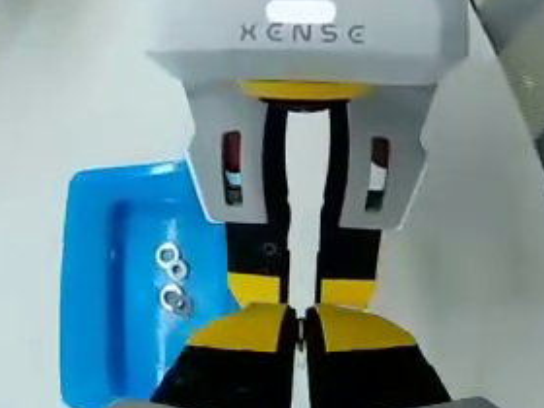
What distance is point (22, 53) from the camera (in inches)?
15.95

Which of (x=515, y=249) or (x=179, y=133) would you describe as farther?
(x=179, y=133)

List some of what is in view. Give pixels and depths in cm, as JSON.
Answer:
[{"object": "container", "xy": [105, 315], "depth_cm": 28.4}]

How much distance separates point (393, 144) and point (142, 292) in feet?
0.753

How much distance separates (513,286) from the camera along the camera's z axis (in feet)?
0.847

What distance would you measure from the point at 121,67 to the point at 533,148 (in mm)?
386

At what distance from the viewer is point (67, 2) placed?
42.3 centimetres

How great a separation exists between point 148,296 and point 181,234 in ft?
0.177

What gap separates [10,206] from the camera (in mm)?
337

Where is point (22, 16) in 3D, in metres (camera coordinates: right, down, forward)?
(-0.339, -0.228, 0.430)

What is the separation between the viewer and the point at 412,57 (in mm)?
58

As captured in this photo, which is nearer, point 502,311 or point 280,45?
point 280,45

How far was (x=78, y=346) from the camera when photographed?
0.813 ft

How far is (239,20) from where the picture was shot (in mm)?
58

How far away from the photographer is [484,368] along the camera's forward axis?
244 millimetres

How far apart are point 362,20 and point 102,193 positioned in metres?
0.277

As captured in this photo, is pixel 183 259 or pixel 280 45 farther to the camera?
pixel 183 259

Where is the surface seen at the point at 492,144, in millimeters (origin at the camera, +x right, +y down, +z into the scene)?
(177, -41, 294)
